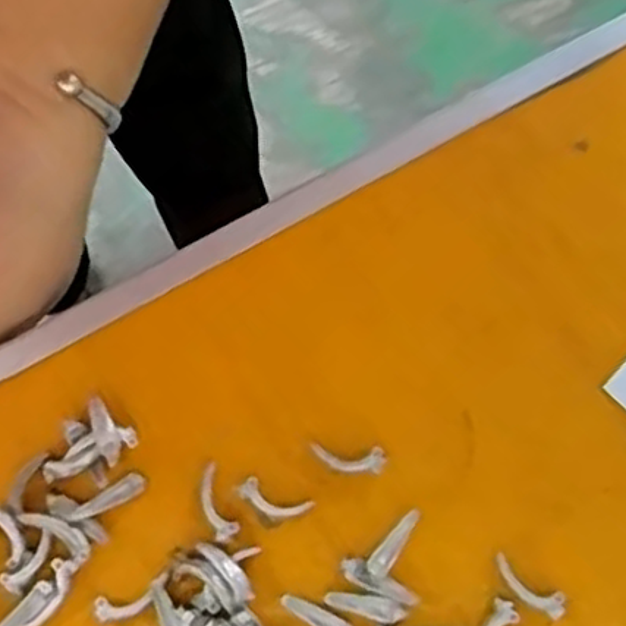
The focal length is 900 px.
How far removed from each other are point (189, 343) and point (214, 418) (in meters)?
0.023

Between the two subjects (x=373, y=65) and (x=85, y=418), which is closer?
(x=85, y=418)

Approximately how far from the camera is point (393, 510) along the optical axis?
24.3 cm

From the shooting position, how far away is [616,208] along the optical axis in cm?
25.7

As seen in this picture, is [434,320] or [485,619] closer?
[485,619]

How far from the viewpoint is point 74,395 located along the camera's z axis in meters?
0.251

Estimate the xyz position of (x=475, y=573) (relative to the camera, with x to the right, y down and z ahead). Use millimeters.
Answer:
(42, 68, 238)

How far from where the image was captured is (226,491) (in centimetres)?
24.4

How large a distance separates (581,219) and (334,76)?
0.845m

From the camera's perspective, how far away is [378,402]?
25.2 cm

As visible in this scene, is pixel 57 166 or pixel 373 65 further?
pixel 373 65

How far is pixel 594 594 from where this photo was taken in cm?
23.5

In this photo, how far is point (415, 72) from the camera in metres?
1.064

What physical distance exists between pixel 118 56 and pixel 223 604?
0.507 ft

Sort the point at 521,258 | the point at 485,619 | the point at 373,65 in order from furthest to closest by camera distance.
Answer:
the point at 373,65
the point at 521,258
the point at 485,619

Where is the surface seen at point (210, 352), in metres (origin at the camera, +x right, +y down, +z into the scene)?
(-0.029, 0.011, 0.257)

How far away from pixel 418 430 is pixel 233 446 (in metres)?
0.051

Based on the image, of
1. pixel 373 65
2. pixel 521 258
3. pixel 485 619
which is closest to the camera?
pixel 485 619

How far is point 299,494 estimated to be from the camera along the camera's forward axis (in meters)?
0.244

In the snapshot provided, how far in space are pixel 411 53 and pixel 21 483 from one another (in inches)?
36.52

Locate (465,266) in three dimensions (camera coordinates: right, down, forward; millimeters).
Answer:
(44, -14, 260)

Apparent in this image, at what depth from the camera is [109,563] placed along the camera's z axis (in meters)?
0.239

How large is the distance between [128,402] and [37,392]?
2.6 centimetres
